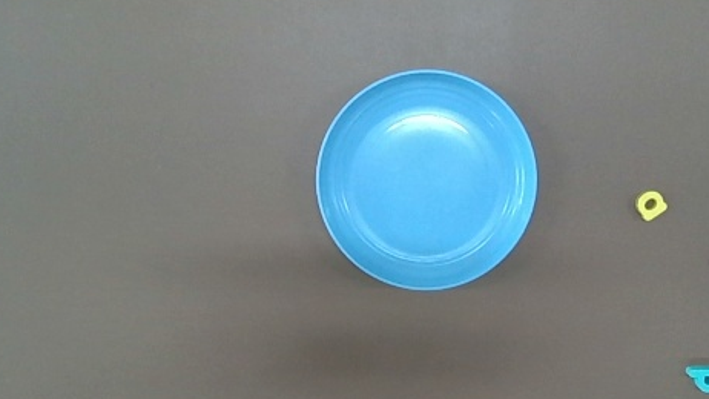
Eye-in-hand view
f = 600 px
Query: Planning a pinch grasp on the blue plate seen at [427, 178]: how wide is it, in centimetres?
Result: 19.9 centimetres
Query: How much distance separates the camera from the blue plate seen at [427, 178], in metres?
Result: 0.551 metres
